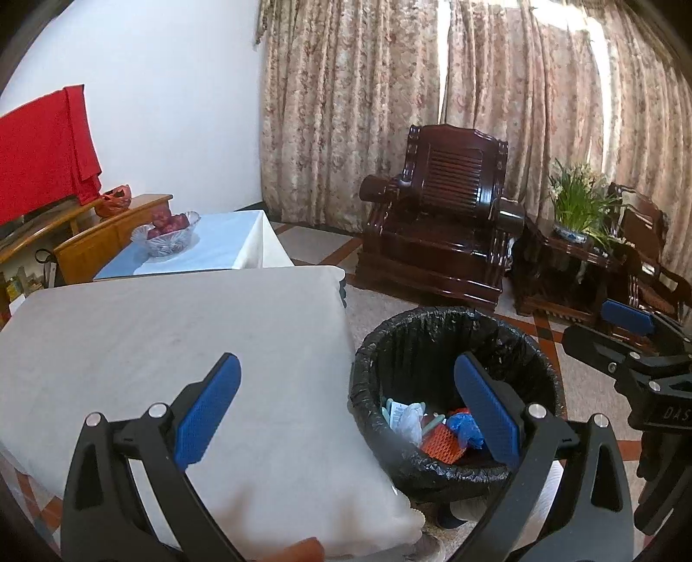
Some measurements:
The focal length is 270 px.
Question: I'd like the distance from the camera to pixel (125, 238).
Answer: 1.043 metres

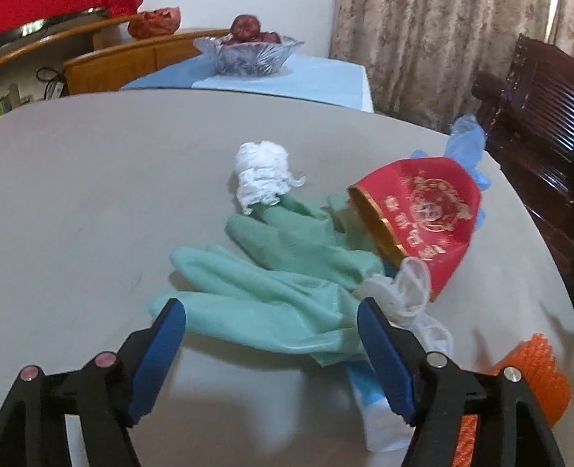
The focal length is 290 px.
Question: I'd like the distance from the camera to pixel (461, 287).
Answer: 0.194 metres

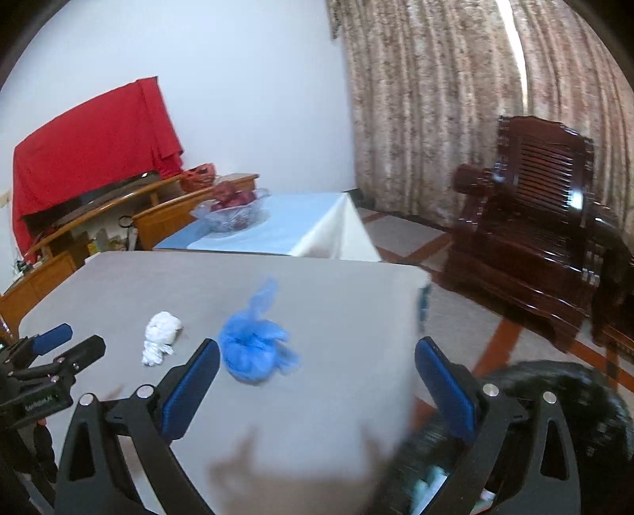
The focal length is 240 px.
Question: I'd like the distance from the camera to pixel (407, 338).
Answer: 0.285 metres

